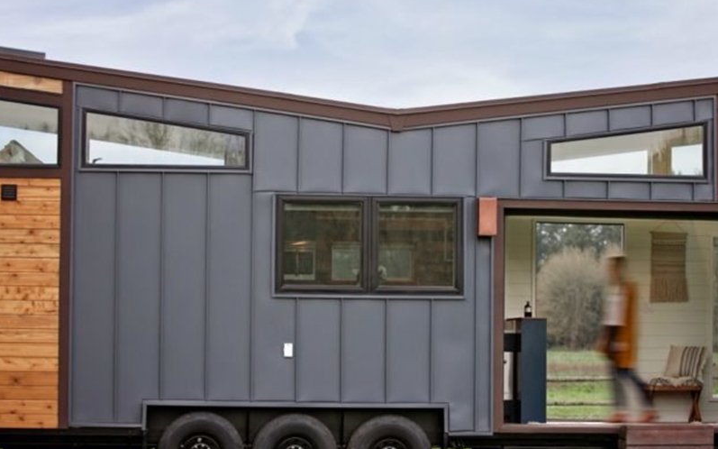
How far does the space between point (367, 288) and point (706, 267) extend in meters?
4.10

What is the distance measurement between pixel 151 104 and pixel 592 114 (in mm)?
3813

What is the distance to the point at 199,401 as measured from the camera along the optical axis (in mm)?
13748

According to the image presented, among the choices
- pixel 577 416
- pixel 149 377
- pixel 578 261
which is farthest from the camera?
pixel 578 261

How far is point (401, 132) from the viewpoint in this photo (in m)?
13.9

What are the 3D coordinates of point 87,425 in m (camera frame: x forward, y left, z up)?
(13.70, 2.29, -1.69)

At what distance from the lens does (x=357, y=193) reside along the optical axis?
13.9m

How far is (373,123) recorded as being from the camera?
548 inches

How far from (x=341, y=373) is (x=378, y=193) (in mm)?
1574

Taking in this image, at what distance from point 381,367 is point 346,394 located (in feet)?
1.24

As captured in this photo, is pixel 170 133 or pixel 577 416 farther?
pixel 577 416

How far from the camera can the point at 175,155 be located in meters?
13.9

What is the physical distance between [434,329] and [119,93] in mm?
3370

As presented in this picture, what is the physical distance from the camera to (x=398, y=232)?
45.6 feet

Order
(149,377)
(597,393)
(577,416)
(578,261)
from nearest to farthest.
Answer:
1. (149,377)
2. (577,416)
3. (597,393)
4. (578,261)

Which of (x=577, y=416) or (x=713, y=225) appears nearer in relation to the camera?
(x=713, y=225)

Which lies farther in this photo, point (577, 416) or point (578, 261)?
point (578, 261)

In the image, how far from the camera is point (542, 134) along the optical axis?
14.0 metres

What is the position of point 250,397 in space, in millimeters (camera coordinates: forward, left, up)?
(13761, 918, -1466)

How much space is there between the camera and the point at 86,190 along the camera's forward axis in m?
13.7

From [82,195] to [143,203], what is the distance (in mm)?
518

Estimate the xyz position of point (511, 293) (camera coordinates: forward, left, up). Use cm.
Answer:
(1581, -149, -68)

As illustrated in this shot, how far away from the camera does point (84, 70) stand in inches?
541
